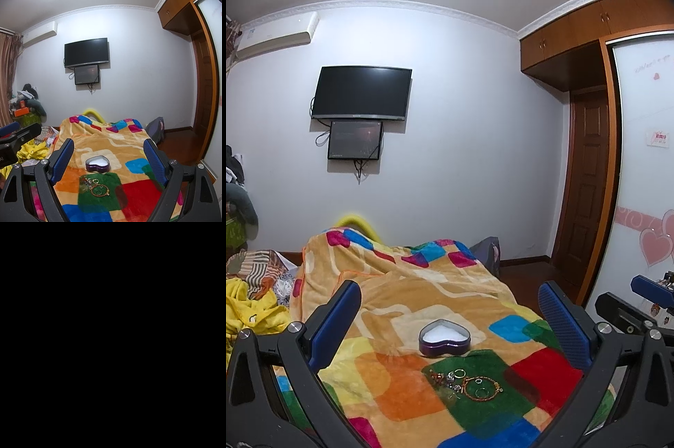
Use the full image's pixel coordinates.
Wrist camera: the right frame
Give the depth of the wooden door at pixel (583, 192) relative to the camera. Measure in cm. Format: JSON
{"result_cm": 180.2}
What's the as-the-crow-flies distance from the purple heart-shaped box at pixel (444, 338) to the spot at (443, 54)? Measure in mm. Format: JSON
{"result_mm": 1925}
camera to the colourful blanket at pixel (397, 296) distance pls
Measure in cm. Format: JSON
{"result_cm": 50.5}
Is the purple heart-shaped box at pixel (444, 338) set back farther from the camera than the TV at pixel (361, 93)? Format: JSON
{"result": false}
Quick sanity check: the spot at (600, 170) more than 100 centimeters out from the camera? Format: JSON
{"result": true}
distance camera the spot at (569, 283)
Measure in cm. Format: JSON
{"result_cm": 183.2}
